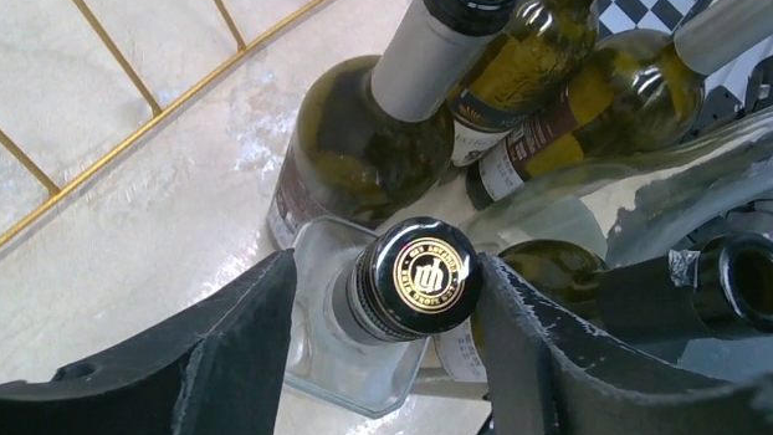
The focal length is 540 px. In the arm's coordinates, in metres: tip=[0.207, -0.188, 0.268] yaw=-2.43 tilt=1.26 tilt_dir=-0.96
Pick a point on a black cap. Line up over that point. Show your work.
Black cap: pixel (407, 291)
Where the gripper would land: (384, 262)
Error right in the image: about 0.000 m
Error up in the image: about -0.012 m
Image right, in the arm's axes = (cos(yaw), sin(yaw)) = (cos(-2.43), sin(-2.43)) = (-0.757, -0.653)
Image up, in the arm's axes = (-sin(yaw), cos(yaw)) = (0.653, -0.757)
Move = error right * image right + error up * image up = 0.000 * (-0.757, -0.653) + (-0.012) * (0.653, -0.757) = (-0.008, 0.009) m
Goal = tip + move = (0.207, -0.188) + (-0.008, 0.009) = (0.199, -0.179) m
Distance to move = sqrt((-0.008)^2 + 0.009^2) = 0.012 m
Already lined up (within 0.02 m)? 0.012 < 0.02, so yes
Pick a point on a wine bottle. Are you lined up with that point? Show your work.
Wine bottle: pixel (370, 146)
Where the gripper would land: (384, 262)
Error right in the image: about 0.007 m (as if seen from straight overhead; perspective puts the point's pixel left of the landing spot)
Error up in the image: about 0.060 m
Image right, in the arm's axes = (cos(yaw), sin(yaw)) = (cos(-2.43), sin(-2.43)) = (-0.757, -0.653)
Image up, in the arm's axes = (-sin(yaw), cos(yaw)) = (0.653, -0.757)
Move = error right * image right + error up * image up = 0.007 * (-0.757, -0.653) + 0.060 * (0.653, -0.757) = (0.034, -0.050) m
Goal = tip + move = (0.207, -0.188) + (0.034, -0.050) = (0.241, -0.238) m
Distance to move = sqrt(0.034^2 + (-0.050)^2) = 0.060 m
Lined up (within 0.02 m)? 0.060 >= 0.02, so no
